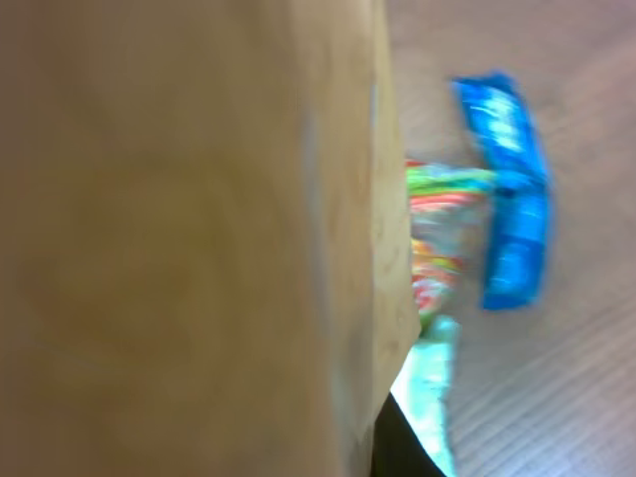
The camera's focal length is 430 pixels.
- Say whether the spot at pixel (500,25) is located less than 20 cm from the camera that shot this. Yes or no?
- no
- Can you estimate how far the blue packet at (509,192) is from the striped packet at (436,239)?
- about 6.8 cm
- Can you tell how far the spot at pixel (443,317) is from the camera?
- about 33.7 cm
